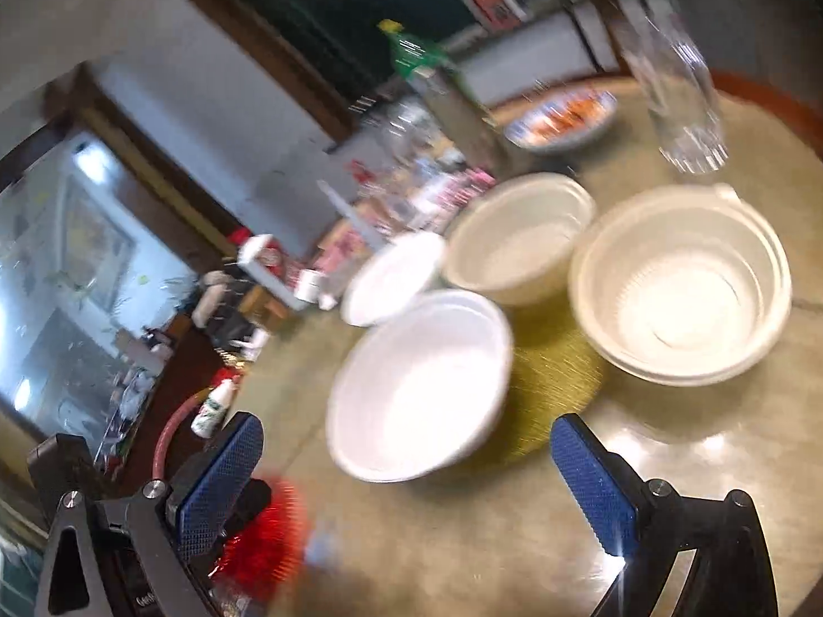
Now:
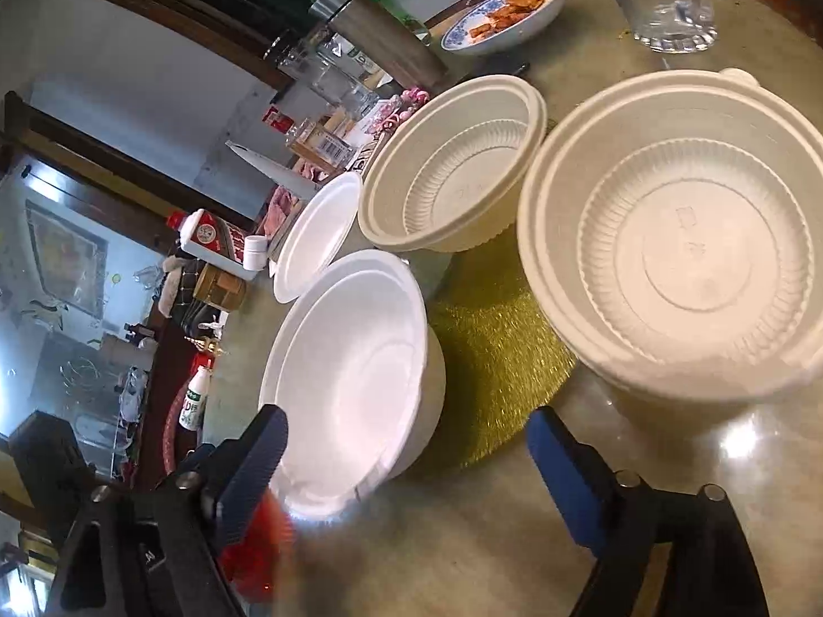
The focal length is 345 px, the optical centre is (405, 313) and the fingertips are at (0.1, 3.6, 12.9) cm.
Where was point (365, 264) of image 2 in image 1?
[454, 301]
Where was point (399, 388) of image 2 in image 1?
[475, 397]
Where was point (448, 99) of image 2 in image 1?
[521, 192]
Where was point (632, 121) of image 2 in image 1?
[655, 226]
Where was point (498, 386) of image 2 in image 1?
[538, 402]
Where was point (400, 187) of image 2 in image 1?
[479, 250]
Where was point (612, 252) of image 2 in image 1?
[634, 310]
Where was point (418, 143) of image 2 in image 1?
[492, 219]
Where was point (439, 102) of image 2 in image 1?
[513, 189]
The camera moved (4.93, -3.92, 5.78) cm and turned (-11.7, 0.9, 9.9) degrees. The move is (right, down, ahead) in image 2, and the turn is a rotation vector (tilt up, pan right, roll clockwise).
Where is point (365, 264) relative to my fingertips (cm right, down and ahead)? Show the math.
Same point in image 1: (454, 301)
Lens distortion: small
With the camera's turn undone = (454, 301) rotated by (11.7, -0.9, -9.9) degrees = (441, 221)
Disparity in x = 441 - 365 = 76 px
Pixels from centre = 441 - 405 = 36 px
Depth = (focal length * move right - pixels from centre * move ahead) / disparity = (345 * 4.93 - 36 * 5.78) / 76 = (1700.85 - 208.08) / 76 = 1492.77 / 76 = 19.6 cm
Right of the camera = (x - centre x) * depth / focal length = (365 - 405) * 19.6 / 345 = -2.3 cm
Down from the camera = (y - centre y) * depth / focal length = (264 - 313) * 19.6 / 345 = -2.8 cm
Offset = (right, down, depth) - fingertips = (-2.3, -2.8, 19.6) - (0.1, 3.6, 12.9) = (-2.4, -6.4, 6.7) cm
Would the fingertips close on that exact spot? no
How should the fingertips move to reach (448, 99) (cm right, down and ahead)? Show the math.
Same point in image 1: (521, 192)
Lens distortion: too large to triangulate
Estimated depth ≈ 23.5 cm
Right of the camera ≈ 3.4 cm
Down from the camera ≈ -17.0 cm
Offset = (right, down, depth) - fingertips = (3.4, -17.0, 23.5) - (0.1, 3.6, 12.9) = (3.3, -20.6, 10.6) cm
Would the fingertips close on that exact spot? no
